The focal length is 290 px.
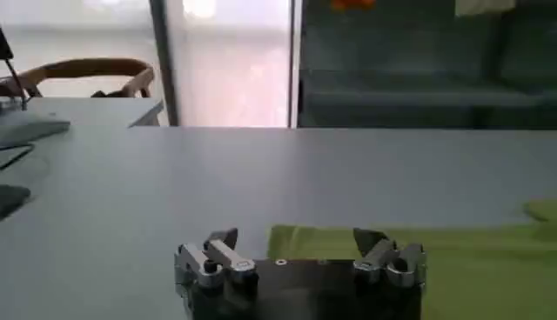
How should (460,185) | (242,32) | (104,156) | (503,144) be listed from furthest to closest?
1. (242,32)
2. (503,144)
3. (104,156)
4. (460,185)

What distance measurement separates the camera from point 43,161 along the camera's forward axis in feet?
1.366

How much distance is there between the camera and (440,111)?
4.662ft

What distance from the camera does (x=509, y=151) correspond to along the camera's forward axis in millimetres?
463

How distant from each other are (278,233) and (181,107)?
62.13 inches

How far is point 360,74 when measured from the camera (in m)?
1.317

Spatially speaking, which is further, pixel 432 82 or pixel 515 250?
pixel 432 82

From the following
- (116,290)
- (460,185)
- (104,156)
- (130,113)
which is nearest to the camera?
(116,290)

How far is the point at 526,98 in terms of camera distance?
107.9 centimetres

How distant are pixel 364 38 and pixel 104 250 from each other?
134.6 cm

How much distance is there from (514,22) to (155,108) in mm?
1474

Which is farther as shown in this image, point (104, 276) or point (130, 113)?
point (130, 113)

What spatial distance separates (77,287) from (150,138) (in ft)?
1.008

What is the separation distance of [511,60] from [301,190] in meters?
1.413

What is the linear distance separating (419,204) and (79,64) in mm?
1747

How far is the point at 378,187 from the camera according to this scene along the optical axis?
1.193ft

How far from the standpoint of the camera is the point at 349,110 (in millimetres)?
1415

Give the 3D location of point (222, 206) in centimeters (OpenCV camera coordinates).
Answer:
(-6.4, 4.8, 32.4)

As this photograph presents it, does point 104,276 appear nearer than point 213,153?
Yes

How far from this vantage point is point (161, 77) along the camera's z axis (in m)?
1.607

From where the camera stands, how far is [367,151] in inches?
17.94

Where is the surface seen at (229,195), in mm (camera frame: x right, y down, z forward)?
(-60, 38, 344)

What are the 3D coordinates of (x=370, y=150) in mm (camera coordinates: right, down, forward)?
(146, -22, 462)
